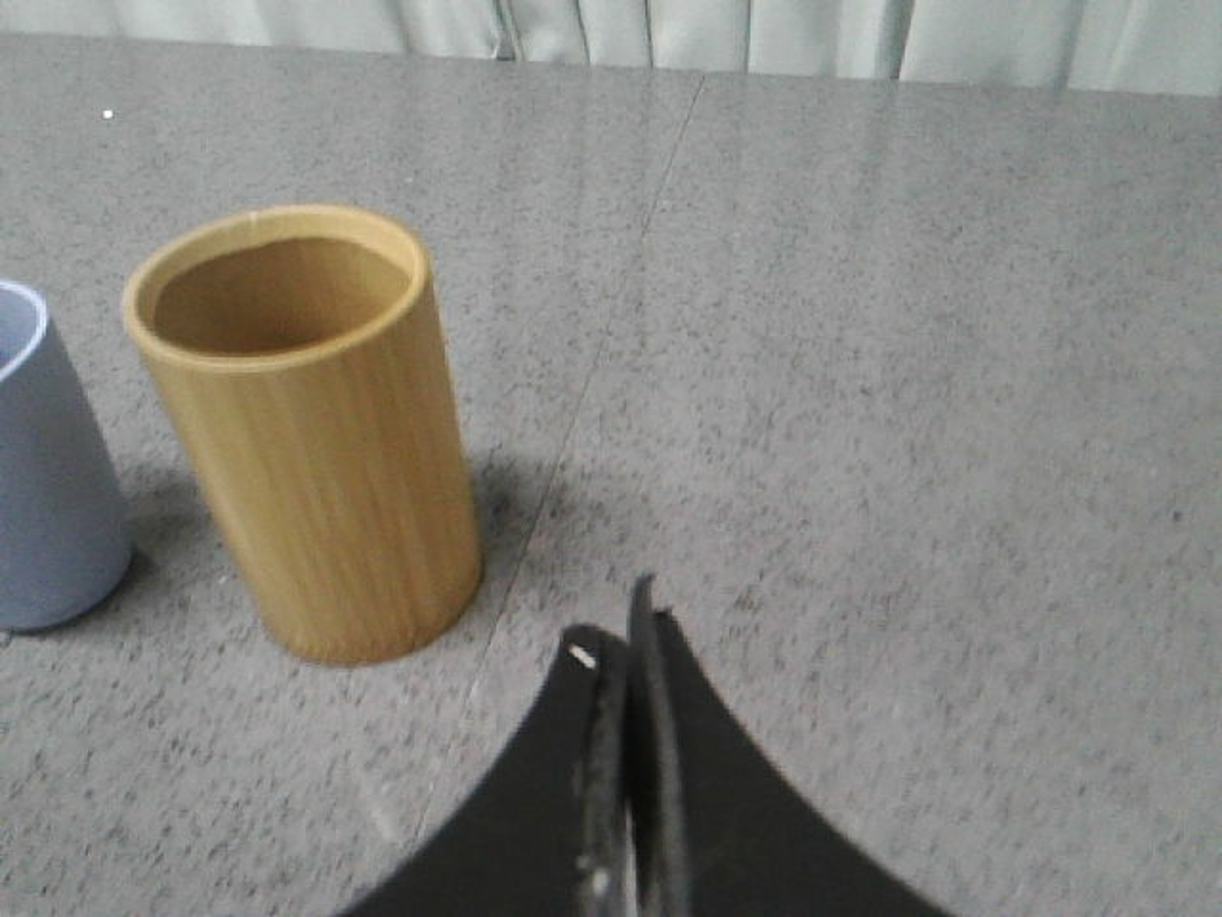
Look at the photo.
Q1. In this image, is the bamboo cylinder at pixel (281, 323) narrower than 4 centimetres?
a. No
b. Yes
A1. a

Q2. wondering how long the bamboo cylinder at pixel (281, 323) is
a. 7.4 centimetres
b. 14.7 centimetres
A2. b

Q3. How far into the scene is the bamboo cylinder at pixel (281, 323), counting from the camera?
a. 30.9 centimetres
b. 44.7 centimetres
A3. a

